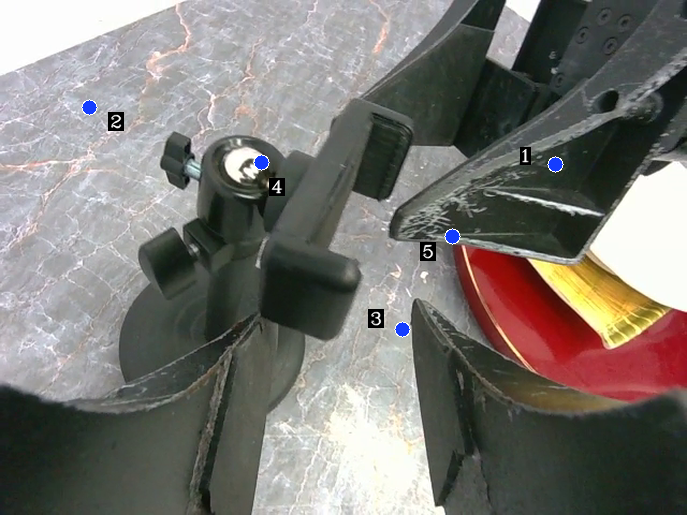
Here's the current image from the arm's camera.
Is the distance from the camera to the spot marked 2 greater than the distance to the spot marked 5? Yes.
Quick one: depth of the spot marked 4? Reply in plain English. It's 128mm away.
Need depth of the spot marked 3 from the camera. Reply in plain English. Looks like 317mm.
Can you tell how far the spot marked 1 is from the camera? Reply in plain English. About 154mm.
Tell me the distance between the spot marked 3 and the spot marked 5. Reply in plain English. Roughly 167mm.
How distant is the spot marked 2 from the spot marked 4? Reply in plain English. 280mm
